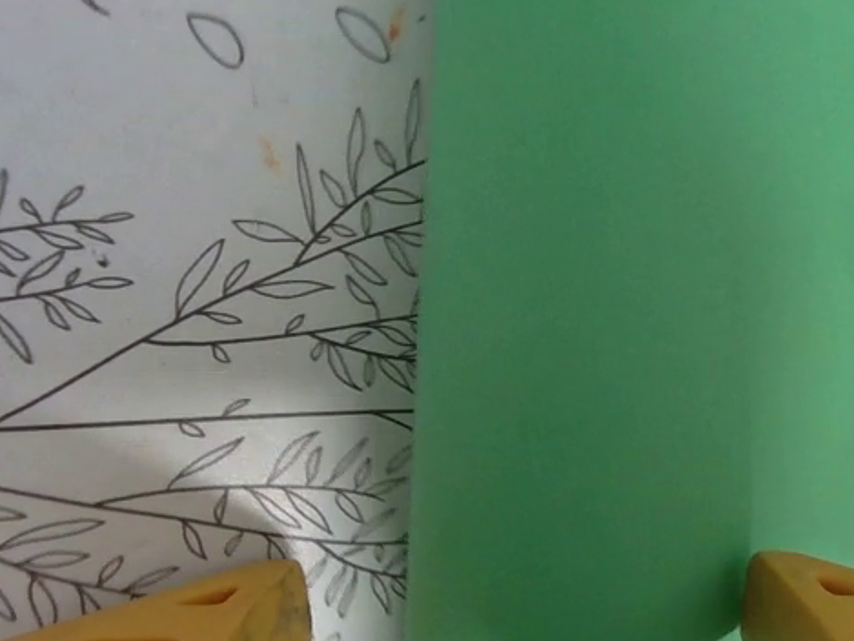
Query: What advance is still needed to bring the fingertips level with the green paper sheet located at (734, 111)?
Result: 2.1 centimetres
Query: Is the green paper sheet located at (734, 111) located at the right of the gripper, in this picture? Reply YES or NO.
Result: YES
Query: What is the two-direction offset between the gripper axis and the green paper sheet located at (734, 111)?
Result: right: 2.5 centimetres, up: 5.8 centimetres
